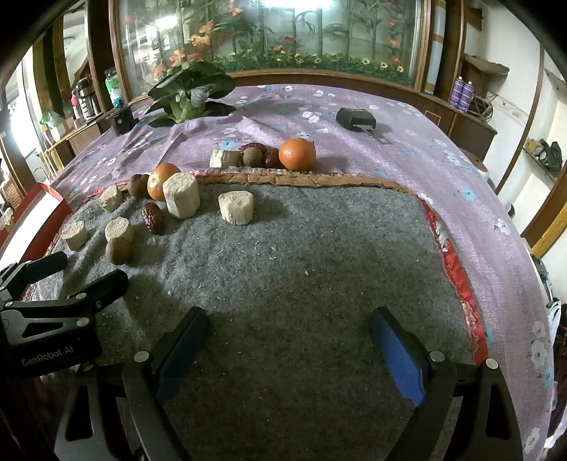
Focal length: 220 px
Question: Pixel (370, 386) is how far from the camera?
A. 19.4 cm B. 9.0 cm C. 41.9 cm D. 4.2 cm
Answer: B.

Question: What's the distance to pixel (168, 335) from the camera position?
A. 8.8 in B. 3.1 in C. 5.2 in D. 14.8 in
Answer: B.

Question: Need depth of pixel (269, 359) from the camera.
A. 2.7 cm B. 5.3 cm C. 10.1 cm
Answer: C.

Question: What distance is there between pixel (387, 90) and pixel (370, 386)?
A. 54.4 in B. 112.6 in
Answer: A.

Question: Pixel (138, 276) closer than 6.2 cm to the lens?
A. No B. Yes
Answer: A.

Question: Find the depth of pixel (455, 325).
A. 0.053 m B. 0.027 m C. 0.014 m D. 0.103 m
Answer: D.

